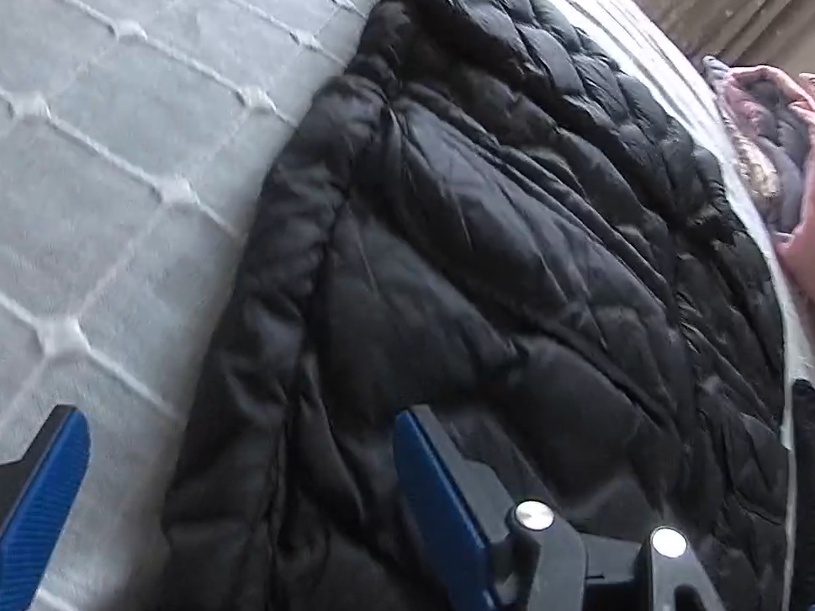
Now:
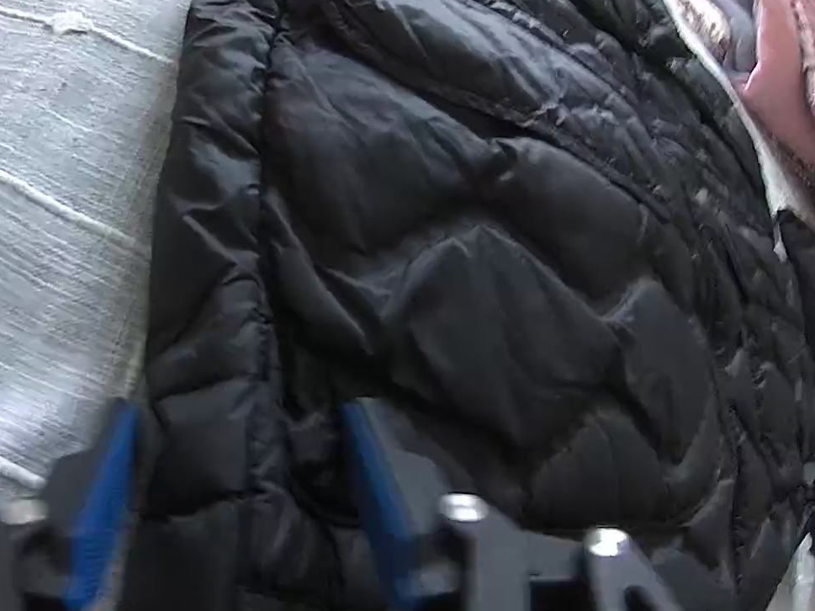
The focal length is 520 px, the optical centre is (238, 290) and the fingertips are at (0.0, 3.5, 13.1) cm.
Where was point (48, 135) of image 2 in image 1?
[149, 326]
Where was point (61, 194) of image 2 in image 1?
[156, 389]
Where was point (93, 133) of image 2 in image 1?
[188, 327]
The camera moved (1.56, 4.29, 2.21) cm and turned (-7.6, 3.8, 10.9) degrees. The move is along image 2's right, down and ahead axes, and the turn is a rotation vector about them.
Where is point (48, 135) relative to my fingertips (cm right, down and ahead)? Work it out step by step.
In image 1: (149, 326)
Lens distortion: too large to triangulate
Estimated depth ≈ 14.6 cm
Right of the camera ≈ -5.8 cm
Down from the camera ≈ -4.7 cm
From the fingertips = (right, down, depth) - fingertips = (-5.8, -4.7, 14.6) - (0.0, 3.5, 13.1) = (-5.8, -8.2, 1.5) cm
Between the fingers? no
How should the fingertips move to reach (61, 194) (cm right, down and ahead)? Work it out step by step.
In image 1: (156, 389)
Lens distortion: small
Without the rotation = (156, 389) rotated by (7.6, -3.8, -10.9) degrees = (136, 337)
Shift in y = 337 - 194 = 143 px
Pixels from centre = 337 - 290 = 47 px
Depth = (focal length · move down - pixels from centre · move ahead) / shift = (520 · 4.29 - 47 · 2.21) / 143 = (2230.8 - 103.87) / 143 = 2126.93 / 143 = 14.9 cm
Right of the camera ≈ -5.3 cm
Down from the camera ≈ -2.9 cm
From the fingertips = (right, down, depth) - fingertips = (-5.3, -2.9, 14.9) - (0.0, 3.5, 13.1) = (-5.3, -6.4, 1.8) cm
Between the fingers? no
